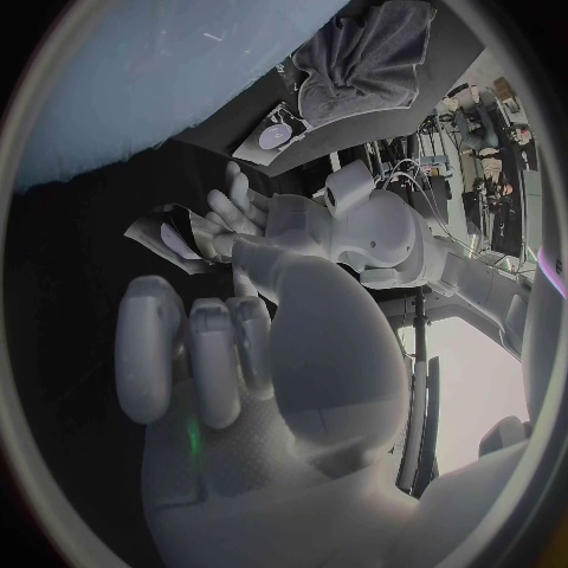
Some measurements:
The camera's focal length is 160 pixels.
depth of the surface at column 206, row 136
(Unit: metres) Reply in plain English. The range from the camera to the surface at column 206, row 136 is 0.26 metres.
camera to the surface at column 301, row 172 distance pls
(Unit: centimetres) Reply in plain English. The surface at column 301, row 172 is at a depth of 254 centimetres.
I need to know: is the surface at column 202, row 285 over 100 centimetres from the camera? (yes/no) No
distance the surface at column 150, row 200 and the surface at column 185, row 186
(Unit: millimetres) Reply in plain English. The distance of the surface at column 150, row 200 from the surface at column 185, row 186 is about 180 millimetres.
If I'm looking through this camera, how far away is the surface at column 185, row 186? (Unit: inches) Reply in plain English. Looking through the camera, the surface at column 185, row 186 is about 23 inches away.
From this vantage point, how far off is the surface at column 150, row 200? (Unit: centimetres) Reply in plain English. The distance from the camera to the surface at column 150, row 200 is 43 centimetres.
